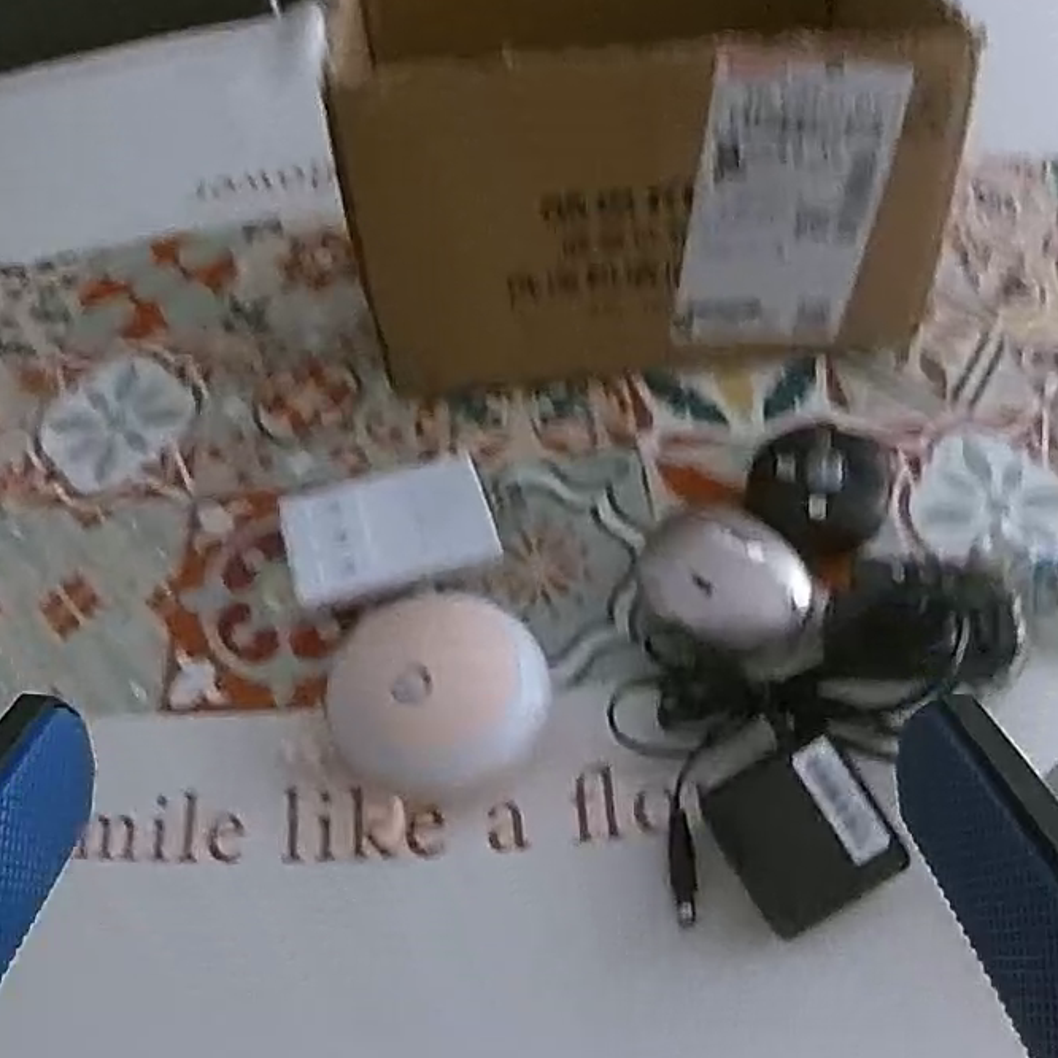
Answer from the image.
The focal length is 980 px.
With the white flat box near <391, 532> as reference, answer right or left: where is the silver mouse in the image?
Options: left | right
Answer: right
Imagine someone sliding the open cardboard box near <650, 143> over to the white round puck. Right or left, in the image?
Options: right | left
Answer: left
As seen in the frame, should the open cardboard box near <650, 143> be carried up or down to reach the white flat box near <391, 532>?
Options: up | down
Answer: down
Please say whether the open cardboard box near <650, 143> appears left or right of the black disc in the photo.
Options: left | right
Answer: left
